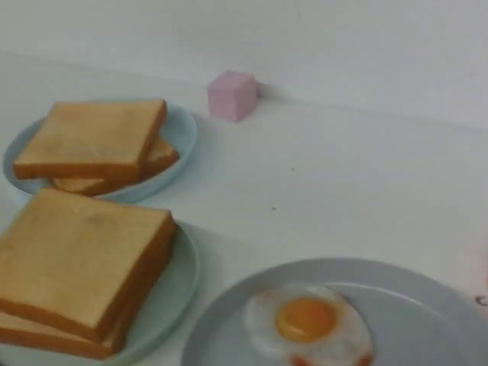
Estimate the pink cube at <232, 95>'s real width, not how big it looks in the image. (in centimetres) 4.9 centimetres
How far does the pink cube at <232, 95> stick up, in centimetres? 3.9 centimetres
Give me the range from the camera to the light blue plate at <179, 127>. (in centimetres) 66.2 centimetres
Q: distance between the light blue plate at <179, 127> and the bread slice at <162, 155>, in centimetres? 5.7 centimetres
